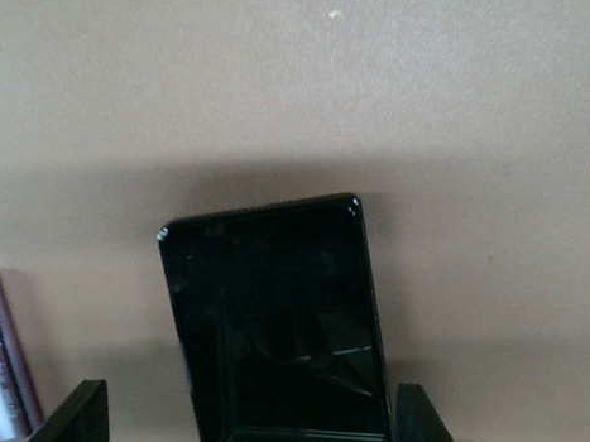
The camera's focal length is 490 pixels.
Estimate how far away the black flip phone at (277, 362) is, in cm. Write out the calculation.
Physical size ~ 6.8 cm
Edge pixels: (189, 376), (381, 347)
Apparent size = sqrt((381 - 189)**2 + (376 - 347)**2) = 194 px
Depth = focal length * physical size / apparent size = 490 * 6.8 / 194 = 17.2 cm
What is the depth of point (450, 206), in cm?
16.9
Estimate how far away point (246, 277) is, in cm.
16.5
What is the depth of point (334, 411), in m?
0.17
